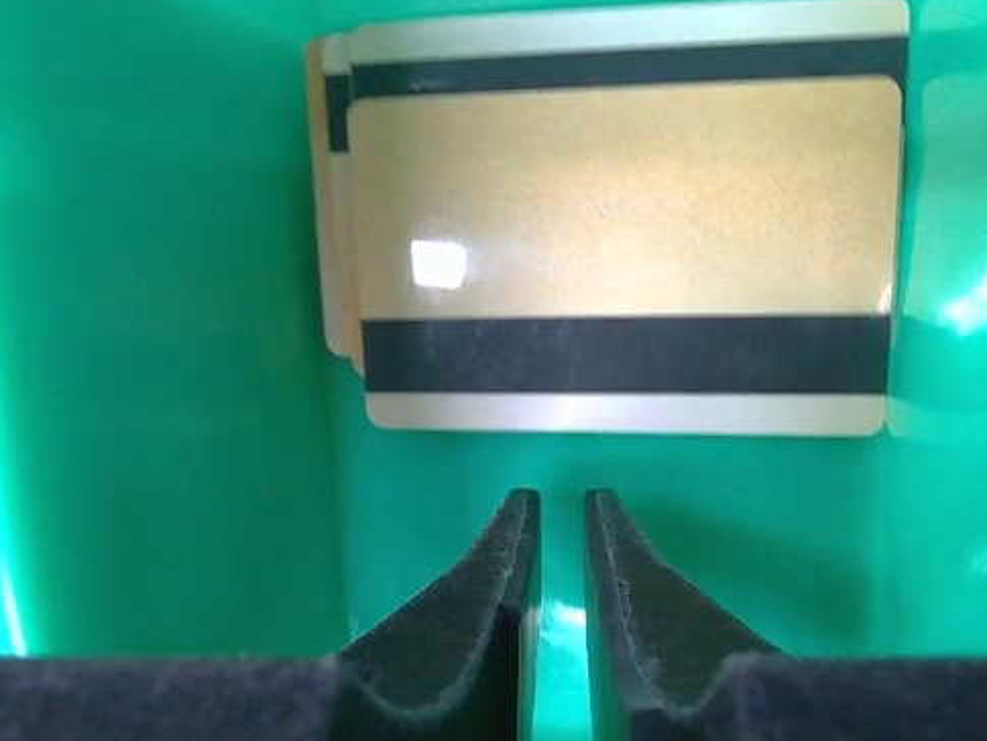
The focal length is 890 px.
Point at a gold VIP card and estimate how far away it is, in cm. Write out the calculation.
Location: (609, 239)
Endpoints: (322, 215), (898, 215)
Apparent size = 898 - 322 = 576 px
Physical size ≈ 9.1 cm
Depth = focal length * physical size / apparent size = 890 * 9.1 / 576 = 14.1 cm
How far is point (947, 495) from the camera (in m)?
0.114
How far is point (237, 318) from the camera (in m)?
0.128
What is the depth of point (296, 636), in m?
0.149
